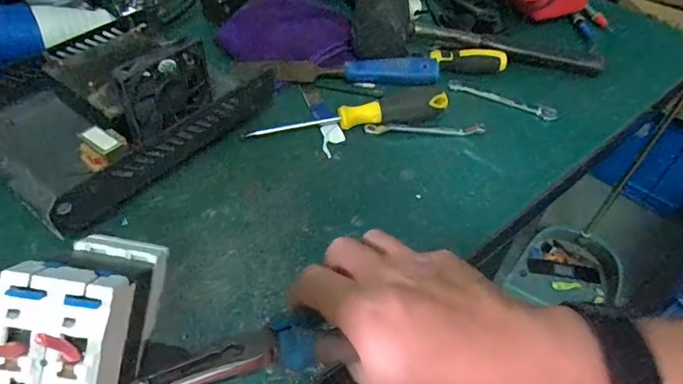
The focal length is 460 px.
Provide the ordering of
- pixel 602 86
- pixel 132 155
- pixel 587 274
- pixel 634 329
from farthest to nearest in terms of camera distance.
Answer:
pixel 587 274, pixel 602 86, pixel 132 155, pixel 634 329

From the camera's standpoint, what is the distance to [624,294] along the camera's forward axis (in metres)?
1.319

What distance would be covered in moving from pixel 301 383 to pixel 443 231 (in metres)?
0.169

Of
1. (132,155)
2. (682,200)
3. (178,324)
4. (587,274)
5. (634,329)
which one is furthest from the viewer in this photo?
(682,200)

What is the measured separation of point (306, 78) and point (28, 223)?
0.297 metres

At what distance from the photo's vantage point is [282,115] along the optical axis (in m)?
0.480

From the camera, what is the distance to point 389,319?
0.670 ft

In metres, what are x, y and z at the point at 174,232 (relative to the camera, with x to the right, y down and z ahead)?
(-0.137, 0.033, 0.372)

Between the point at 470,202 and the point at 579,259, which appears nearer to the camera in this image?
the point at 470,202

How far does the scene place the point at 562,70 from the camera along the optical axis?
53.9cm

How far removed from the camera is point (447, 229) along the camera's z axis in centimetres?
38.6

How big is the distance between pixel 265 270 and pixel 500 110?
318mm

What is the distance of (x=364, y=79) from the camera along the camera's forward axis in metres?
0.511

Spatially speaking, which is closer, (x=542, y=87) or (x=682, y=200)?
(x=542, y=87)

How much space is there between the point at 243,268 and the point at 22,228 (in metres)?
0.185

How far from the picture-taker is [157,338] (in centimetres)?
31.1

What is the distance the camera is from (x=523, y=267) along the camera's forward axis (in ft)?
4.320

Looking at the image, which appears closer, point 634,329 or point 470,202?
point 634,329

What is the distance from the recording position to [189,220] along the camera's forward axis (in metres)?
0.380

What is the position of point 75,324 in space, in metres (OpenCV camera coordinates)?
(-0.090, 0.045, 0.154)

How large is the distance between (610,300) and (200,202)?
132.9cm

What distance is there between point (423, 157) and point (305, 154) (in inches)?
4.48

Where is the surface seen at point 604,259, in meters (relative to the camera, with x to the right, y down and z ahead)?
(0.764, 0.197, 1.324)
